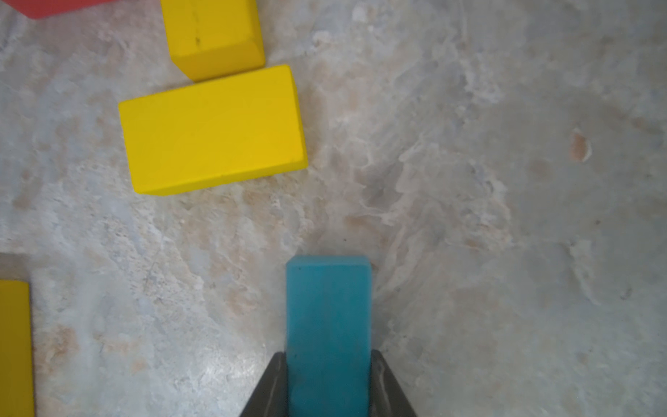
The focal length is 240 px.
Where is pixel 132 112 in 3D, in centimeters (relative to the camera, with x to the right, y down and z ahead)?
(-7.0, -3.1, 8.4)

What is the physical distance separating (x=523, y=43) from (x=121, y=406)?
21.3cm

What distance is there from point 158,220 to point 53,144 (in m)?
0.05

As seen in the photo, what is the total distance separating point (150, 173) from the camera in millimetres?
84

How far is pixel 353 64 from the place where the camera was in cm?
9.8

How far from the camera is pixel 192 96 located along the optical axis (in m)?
0.08

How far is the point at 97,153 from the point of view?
0.324ft

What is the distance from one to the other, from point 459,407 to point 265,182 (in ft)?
0.38

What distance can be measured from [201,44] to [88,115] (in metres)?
0.06

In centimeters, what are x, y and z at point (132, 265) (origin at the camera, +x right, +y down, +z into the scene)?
(-8.4, 2.2, 9.8)

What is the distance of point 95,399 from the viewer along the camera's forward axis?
0.10 m

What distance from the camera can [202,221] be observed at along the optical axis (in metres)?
0.10

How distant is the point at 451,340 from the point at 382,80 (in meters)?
0.10

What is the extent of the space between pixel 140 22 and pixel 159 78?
0.02 metres

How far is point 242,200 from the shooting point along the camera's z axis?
98 millimetres

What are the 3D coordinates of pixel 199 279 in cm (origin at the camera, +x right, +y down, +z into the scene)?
(-5.6, 2.7, 9.8)

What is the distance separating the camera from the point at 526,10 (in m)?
0.10

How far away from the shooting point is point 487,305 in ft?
0.32
